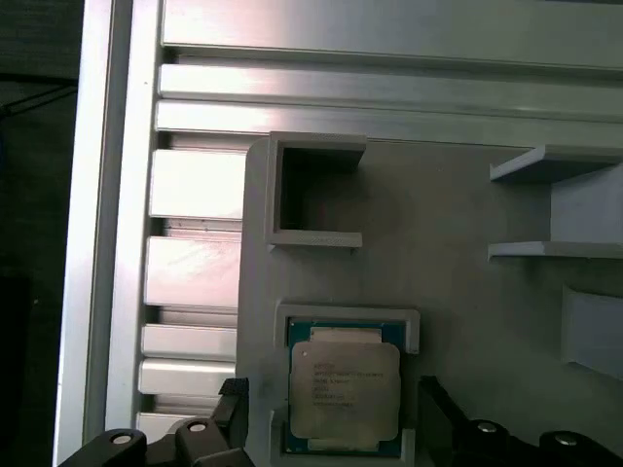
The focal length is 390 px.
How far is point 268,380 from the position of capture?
158 millimetres

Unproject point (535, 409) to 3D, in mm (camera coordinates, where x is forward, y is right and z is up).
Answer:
(164, 97, -73)

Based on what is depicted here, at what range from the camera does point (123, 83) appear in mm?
211

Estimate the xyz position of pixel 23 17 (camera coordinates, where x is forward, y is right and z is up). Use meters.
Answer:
(1.103, -0.823, 0.633)

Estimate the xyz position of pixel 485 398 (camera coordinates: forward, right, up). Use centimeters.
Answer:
(16.4, 7.5, -6.9)

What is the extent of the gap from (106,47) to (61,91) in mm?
1096

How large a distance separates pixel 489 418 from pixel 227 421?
0.116m

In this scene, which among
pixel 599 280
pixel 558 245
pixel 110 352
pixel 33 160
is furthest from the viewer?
pixel 33 160

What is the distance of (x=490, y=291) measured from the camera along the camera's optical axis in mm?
169

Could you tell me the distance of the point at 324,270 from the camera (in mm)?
167

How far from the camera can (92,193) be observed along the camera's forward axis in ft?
0.680

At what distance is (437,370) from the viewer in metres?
0.165

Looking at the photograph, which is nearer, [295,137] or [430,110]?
[295,137]

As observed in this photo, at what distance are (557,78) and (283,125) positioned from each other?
15.5 centimetres

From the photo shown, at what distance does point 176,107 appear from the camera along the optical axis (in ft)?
0.698

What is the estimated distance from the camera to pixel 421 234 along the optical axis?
6.69 inches

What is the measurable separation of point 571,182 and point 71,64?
131.2 cm

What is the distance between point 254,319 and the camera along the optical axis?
6.36 inches

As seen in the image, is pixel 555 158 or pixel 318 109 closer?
pixel 555 158

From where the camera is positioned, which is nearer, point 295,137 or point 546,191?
point 295,137

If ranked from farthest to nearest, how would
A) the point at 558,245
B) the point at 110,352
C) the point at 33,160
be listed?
1. the point at 33,160
2. the point at 110,352
3. the point at 558,245

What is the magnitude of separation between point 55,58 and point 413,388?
1342 millimetres

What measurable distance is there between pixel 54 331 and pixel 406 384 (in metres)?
1.171
